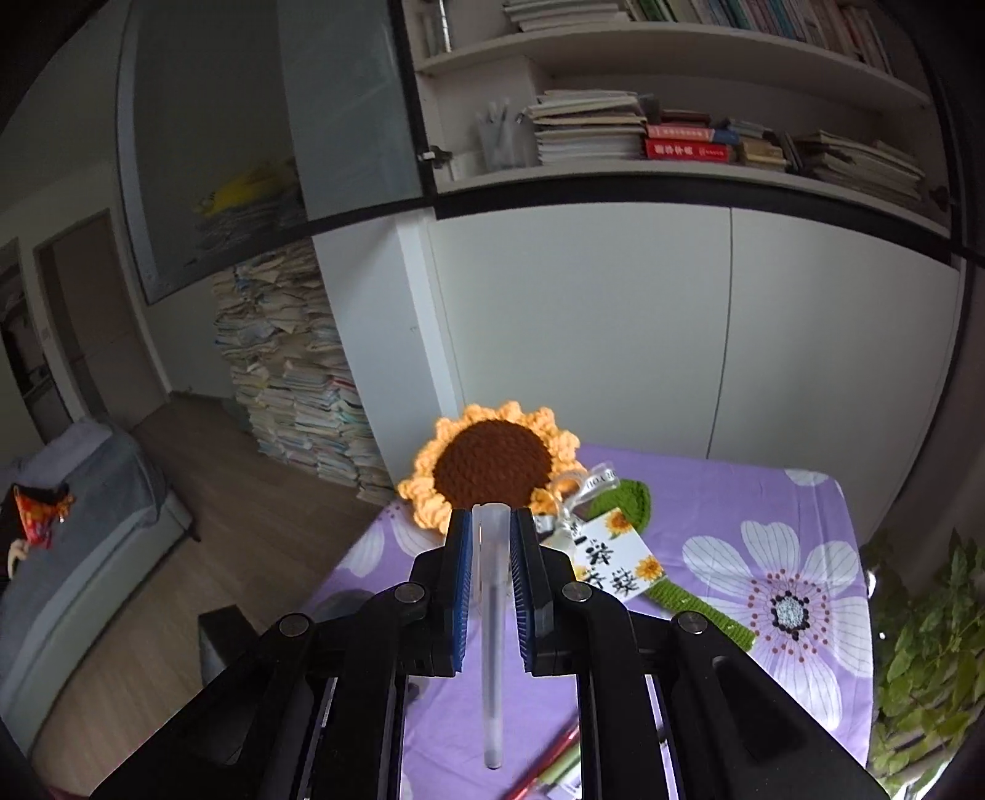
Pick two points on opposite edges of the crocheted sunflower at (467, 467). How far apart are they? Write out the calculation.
True size ≈ 20.2 cm
Opposite edges: (405, 479), (577, 446)
Size in the image = sqrt((577 - 405)^2 + (479 - 446)^2) = 175 px
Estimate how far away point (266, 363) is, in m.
1.201
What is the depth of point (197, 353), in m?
2.078
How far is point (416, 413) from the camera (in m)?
0.825
